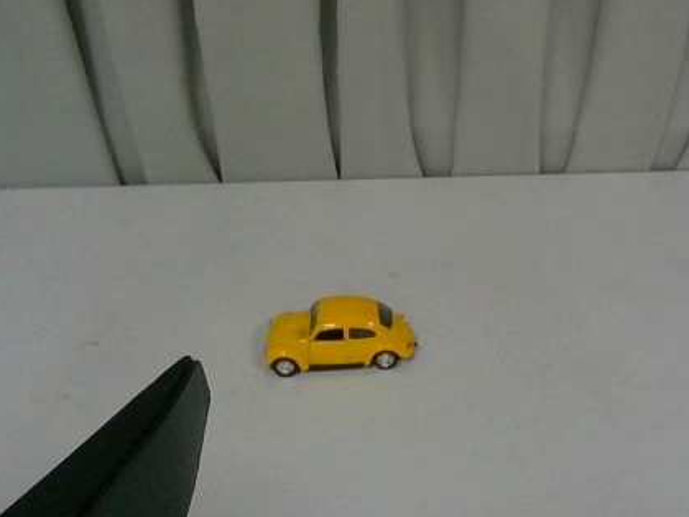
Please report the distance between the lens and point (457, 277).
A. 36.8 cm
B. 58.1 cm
B. 58.1 cm
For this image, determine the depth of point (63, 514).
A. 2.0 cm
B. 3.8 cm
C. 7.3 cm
C. 7.3 cm
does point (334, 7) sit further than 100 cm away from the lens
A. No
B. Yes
A. No
